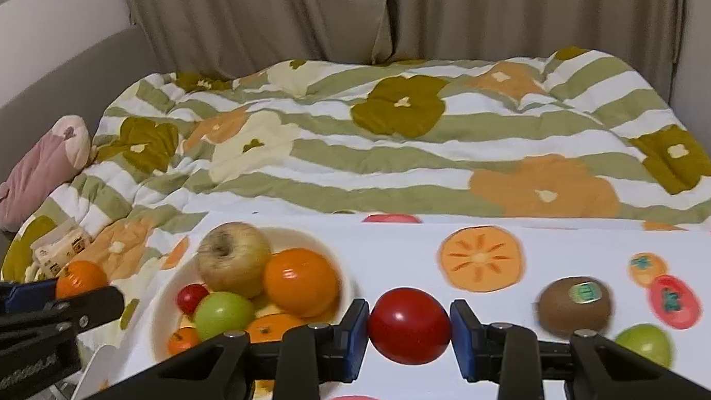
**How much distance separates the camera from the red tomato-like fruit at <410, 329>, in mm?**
About 123 millimetres from the camera.

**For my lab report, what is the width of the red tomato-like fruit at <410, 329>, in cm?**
That'd be about 2.8 centimetres.

